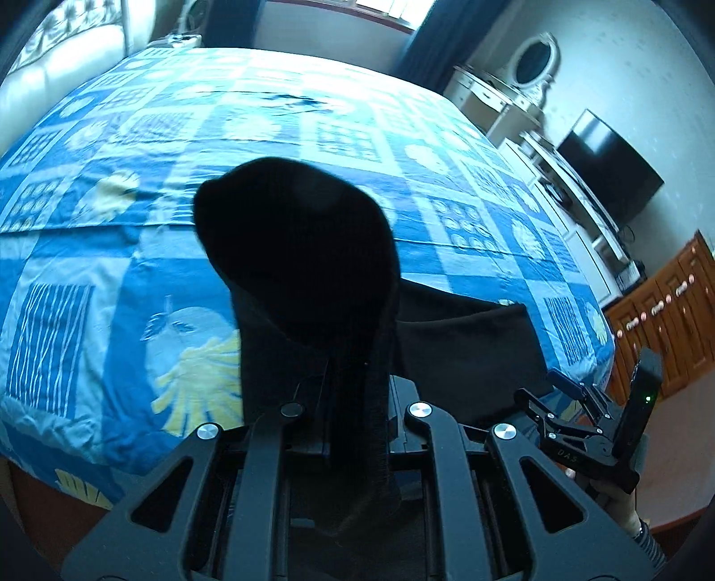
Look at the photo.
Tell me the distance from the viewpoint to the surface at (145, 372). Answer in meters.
0.197 m

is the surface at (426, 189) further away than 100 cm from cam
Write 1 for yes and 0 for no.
0

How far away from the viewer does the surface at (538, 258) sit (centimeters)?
58.3 cm

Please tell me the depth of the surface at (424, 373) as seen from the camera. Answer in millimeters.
288 mm

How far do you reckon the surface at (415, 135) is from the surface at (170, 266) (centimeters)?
75.2 cm

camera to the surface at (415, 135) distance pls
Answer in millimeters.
731 mm

